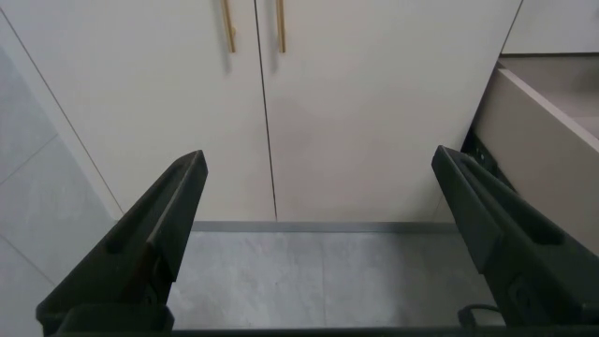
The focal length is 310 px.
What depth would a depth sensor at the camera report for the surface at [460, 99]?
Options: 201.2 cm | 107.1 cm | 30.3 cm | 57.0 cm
57.0 cm
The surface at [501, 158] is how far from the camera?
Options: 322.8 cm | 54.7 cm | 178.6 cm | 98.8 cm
54.7 cm
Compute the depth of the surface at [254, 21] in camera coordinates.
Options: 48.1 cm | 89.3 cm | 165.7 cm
48.1 cm
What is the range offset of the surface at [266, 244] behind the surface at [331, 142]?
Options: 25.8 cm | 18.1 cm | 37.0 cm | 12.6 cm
25.8 cm
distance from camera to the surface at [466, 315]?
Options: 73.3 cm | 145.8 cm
73.3 cm
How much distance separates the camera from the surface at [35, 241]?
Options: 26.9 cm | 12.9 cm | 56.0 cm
56.0 cm
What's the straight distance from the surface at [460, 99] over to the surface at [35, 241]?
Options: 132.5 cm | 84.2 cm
84.2 cm
